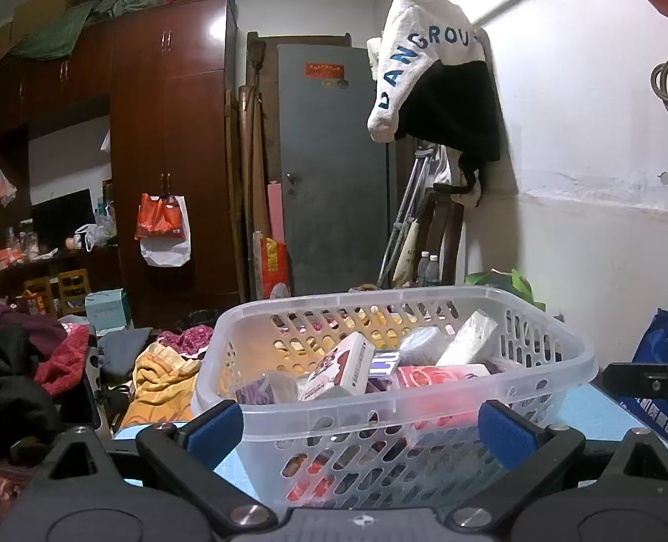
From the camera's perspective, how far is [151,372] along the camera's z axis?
1.032 m

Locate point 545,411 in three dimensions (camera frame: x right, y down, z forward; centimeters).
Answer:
(15.6, 10.0, 23.2)

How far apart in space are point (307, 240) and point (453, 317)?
2326mm

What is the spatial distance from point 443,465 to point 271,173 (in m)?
2.589

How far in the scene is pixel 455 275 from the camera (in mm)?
1664

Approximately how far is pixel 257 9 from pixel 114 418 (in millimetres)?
2934

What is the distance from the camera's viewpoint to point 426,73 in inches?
42.09

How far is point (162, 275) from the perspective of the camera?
2.244 meters

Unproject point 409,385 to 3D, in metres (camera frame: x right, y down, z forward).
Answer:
(0.051, 0.077, 0.243)

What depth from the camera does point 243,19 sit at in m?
2.424

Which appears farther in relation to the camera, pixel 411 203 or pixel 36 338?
pixel 411 203

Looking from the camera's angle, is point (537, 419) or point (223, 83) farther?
point (223, 83)

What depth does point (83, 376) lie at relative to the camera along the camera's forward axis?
0.766 metres

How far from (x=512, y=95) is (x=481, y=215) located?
508 mm

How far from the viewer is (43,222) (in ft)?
7.284

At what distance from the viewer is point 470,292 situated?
15.10 inches

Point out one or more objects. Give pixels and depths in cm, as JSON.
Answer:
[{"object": "tall dark red-brown wardrobe", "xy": [172, 152], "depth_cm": 209.9}, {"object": "white plastered wall", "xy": [598, 162], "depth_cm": 77.0}, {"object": "grey door", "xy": [332, 172], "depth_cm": 260.4}]

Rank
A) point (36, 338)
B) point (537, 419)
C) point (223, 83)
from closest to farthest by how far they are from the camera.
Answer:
1. point (537, 419)
2. point (36, 338)
3. point (223, 83)
